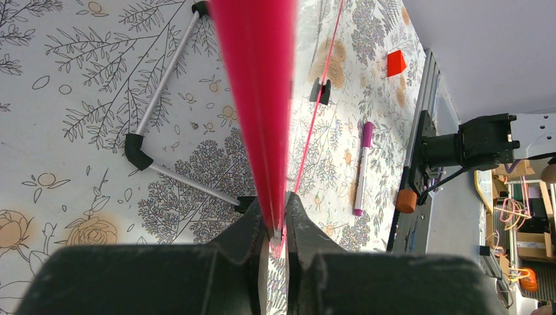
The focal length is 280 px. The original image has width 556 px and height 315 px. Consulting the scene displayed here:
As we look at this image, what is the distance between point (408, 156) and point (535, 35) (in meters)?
0.42

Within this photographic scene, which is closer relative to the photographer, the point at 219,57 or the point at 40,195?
the point at 40,195

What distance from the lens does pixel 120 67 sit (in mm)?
193

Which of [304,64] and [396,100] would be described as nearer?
[304,64]

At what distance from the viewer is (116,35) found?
194 mm

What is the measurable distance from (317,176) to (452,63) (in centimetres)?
62.6

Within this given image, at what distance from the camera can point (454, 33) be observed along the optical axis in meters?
0.67

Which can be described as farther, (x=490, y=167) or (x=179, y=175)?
(x=490, y=167)

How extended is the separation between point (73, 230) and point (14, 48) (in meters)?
0.11

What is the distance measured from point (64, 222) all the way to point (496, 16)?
825mm

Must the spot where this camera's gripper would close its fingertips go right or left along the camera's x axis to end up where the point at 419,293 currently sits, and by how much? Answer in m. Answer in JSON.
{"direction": "right", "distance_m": 0.018}

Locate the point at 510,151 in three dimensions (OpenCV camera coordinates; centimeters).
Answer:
(37.1, -1.4, 44.8)

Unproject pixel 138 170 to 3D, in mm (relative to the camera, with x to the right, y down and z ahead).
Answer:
(-98, 7, 194)

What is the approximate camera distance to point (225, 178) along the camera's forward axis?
243mm

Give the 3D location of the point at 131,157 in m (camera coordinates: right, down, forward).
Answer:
(-0.100, -0.002, 0.190)

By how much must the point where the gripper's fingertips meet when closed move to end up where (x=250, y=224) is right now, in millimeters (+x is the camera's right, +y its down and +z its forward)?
(-8, 3, -53)

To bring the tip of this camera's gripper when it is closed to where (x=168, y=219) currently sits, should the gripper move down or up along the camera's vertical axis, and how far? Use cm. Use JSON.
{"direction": "down", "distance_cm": 2.4}

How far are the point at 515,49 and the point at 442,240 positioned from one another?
474mm

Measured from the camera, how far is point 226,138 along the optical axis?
248mm

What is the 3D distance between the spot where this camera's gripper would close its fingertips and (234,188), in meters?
0.11

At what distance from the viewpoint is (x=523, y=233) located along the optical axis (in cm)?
303.3

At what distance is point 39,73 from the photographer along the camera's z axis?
0.16 meters

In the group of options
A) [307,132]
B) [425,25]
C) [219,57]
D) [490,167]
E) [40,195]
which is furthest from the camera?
[425,25]

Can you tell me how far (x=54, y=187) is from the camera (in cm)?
16.1

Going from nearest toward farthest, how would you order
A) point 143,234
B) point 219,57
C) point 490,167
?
point 143,234
point 219,57
point 490,167

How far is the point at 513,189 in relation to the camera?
10.855 feet

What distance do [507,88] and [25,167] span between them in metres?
0.95
